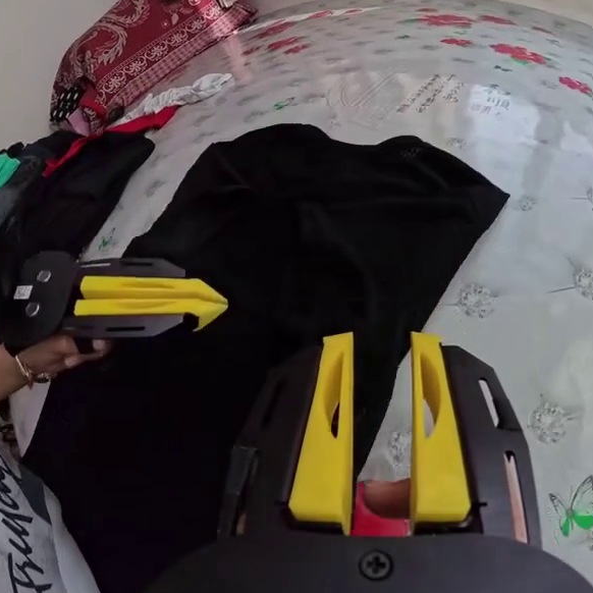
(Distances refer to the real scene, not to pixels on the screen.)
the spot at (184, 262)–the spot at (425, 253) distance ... 34.3cm.
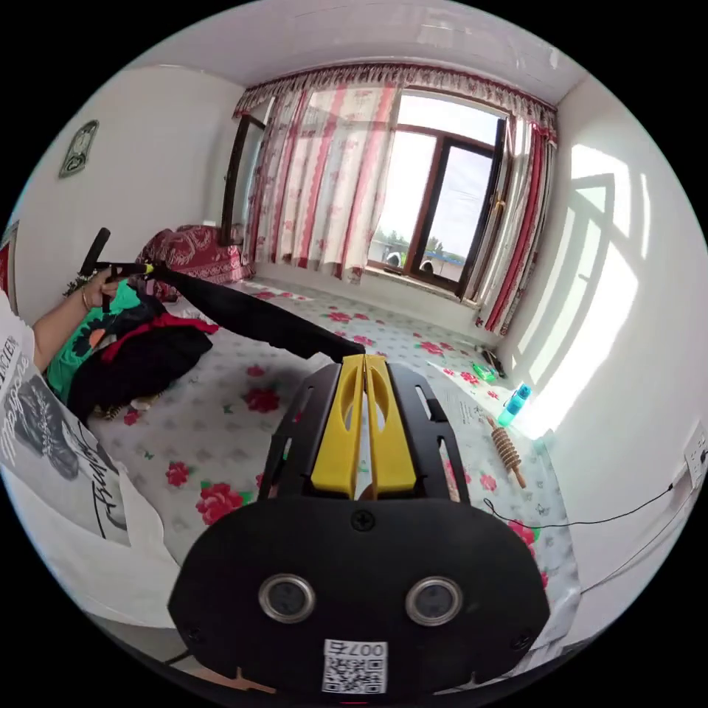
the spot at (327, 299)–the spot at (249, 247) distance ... 131.9cm.
